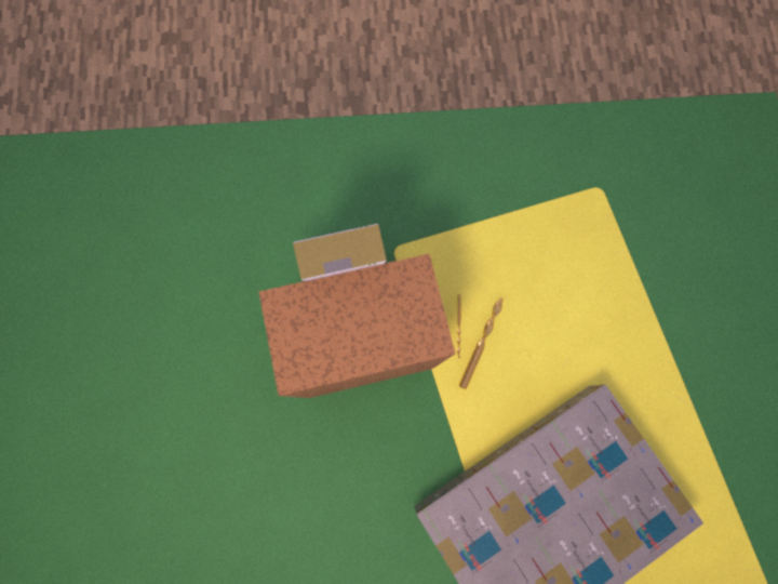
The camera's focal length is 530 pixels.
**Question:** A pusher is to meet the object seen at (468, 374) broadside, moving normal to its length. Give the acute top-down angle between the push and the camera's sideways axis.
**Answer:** 21 deg

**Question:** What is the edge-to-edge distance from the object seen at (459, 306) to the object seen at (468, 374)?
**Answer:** 8 mm

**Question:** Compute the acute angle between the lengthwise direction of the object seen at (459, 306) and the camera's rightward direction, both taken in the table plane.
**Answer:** 88 deg

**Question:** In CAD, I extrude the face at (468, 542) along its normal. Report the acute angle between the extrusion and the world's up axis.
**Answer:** 0 deg

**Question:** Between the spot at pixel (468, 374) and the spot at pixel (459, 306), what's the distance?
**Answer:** 64 mm

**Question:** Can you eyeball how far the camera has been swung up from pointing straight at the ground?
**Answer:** 12 deg

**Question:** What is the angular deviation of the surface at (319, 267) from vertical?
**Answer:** 77 deg

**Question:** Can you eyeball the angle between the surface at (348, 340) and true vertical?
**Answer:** 90 deg

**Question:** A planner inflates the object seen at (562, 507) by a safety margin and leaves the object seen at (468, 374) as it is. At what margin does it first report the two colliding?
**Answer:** 58 mm

